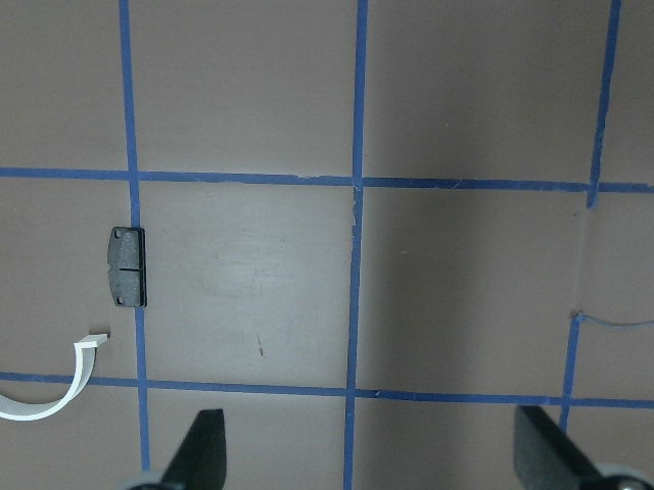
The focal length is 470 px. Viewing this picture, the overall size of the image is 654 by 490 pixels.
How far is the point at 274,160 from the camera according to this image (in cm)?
49.4

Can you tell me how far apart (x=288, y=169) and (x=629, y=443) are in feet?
1.601

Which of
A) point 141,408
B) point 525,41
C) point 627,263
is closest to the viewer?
point 525,41

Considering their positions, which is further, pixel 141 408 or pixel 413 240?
pixel 141 408

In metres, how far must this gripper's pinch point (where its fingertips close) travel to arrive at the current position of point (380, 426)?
0.411

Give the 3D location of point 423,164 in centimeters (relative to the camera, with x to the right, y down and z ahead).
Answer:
(9.7, -8.5, 48.8)

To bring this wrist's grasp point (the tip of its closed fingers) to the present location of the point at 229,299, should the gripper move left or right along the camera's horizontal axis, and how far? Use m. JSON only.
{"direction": "left", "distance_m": 0.123}

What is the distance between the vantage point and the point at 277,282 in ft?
1.697

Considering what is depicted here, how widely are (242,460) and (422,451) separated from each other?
0.210 metres

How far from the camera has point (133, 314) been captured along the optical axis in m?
0.531

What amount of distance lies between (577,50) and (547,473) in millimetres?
461

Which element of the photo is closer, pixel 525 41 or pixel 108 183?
pixel 525 41

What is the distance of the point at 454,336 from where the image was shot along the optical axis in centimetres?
51.8

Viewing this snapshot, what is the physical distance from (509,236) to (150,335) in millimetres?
407

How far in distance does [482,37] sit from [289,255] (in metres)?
0.293

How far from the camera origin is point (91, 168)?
0.505m

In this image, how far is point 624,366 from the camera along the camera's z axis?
51.6 centimetres

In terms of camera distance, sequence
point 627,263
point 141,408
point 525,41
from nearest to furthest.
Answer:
point 525,41, point 627,263, point 141,408

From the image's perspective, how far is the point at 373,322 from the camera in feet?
1.705

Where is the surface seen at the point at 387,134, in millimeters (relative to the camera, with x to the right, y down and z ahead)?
(59, -115, 484)

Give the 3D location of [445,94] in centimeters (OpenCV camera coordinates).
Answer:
(11.5, -15.3, 47.5)

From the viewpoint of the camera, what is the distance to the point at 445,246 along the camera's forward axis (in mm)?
502

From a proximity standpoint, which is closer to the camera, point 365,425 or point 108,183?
point 108,183

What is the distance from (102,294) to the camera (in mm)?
529

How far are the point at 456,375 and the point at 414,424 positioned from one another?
0.246ft

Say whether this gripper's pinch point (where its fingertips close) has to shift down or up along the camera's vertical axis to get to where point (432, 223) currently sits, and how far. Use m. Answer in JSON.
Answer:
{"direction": "up", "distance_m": 0.083}

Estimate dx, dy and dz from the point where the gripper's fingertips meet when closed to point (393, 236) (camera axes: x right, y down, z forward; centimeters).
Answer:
(5.6, -6.9, 34.2)
